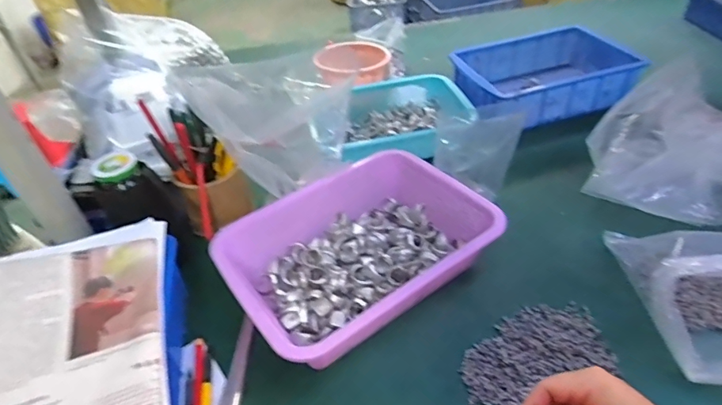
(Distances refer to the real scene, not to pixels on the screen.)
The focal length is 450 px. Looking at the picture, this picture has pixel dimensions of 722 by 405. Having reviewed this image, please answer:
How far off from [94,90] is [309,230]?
39.1 centimetres

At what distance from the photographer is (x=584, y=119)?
0.792m

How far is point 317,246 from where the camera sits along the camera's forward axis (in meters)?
0.607

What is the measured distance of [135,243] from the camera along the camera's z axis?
49.3cm

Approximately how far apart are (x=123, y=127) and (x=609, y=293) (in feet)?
2.254

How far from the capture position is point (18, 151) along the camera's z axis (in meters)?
0.469

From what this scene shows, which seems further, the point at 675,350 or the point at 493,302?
the point at 493,302

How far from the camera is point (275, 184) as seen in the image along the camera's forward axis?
591 mm

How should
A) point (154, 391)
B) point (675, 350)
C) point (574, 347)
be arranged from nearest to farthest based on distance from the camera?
point (154, 391) < point (675, 350) < point (574, 347)

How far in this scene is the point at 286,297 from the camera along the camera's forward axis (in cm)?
53.5

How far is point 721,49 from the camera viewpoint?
0.797 metres

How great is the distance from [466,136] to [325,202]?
21.0cm

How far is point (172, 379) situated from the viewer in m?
0.490

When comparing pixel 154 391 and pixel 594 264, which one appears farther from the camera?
pixel 594 264

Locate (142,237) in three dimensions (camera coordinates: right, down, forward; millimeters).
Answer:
(-245, 39, 508)

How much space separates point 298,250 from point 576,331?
332mm

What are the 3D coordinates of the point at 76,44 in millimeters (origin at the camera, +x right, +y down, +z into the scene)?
(-438, -243, 699)

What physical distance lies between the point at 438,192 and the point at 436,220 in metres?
0.049

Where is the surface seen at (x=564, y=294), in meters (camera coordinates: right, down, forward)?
(0.250, 0.114, 0.559)

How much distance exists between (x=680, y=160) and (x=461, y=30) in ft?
2.566

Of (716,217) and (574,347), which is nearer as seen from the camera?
(574,347)

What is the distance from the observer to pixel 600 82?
73.3 cm

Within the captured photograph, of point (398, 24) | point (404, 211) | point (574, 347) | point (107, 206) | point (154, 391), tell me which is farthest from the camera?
point (398, 24)
